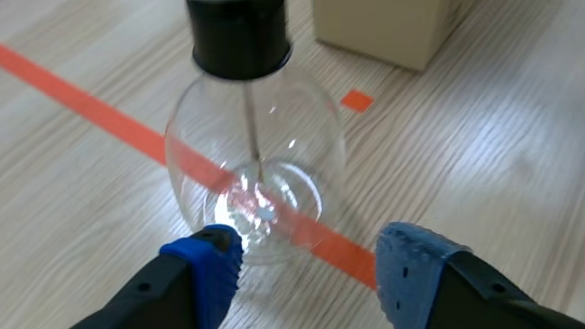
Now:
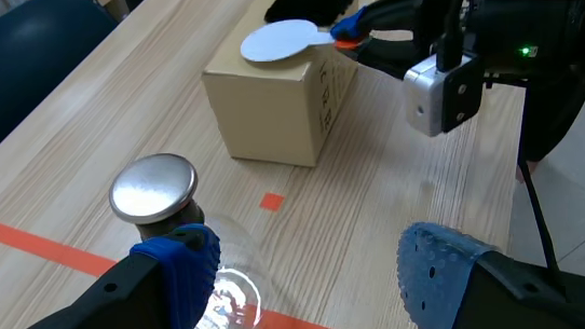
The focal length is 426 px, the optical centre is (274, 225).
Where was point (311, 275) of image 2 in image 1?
[392, 199]
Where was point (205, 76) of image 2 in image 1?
out of view
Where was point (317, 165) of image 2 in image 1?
[426, 71]
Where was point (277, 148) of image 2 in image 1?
[382, 34]
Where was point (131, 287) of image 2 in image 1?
on the gripper
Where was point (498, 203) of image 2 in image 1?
out of view
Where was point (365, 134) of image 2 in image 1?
[496, 47]
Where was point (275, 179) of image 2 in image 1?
[367, 75]
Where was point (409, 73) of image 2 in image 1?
out of view
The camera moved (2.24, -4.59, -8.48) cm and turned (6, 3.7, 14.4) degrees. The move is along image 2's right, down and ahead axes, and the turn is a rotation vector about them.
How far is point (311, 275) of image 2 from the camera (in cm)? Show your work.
Same point in image 1: (392, 199)
Lens distortion: small
With the camera's turn undone = (392, 199) rotated by (-6, -3.7, -14.4) degrees = (358, 219)
Shift in y = 219 - 275 = -56 px
Pixels from centre = 219 - 225 = -6 px
Depth = (focal length × move down - pixels from centre × move ahead) / shift = (426 × (-4.59) - (-6) × (-8.48)) / (-56) = (-1955.34 - 50.88) / (-56) = -2006.22 / (-56) = 35.8 cm
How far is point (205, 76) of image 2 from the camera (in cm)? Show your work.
Same point in image 1: out of view, so can't triangulate
Estimated depth ≈ 37.0 cm
